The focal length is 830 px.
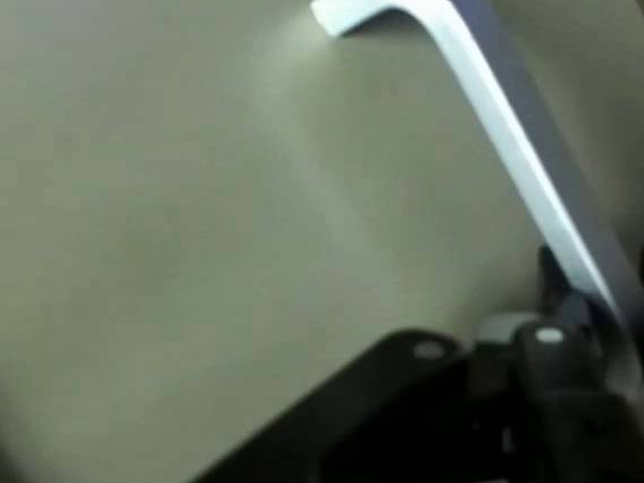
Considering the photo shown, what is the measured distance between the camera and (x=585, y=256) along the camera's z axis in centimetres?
14.6

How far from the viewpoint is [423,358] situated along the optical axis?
11.8 centimetres

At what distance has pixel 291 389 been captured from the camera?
154 millimetres

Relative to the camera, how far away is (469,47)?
0.477 ft

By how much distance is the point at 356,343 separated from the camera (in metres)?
0.16

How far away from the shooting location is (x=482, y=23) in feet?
0.48

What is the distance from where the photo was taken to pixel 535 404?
101 millimetres
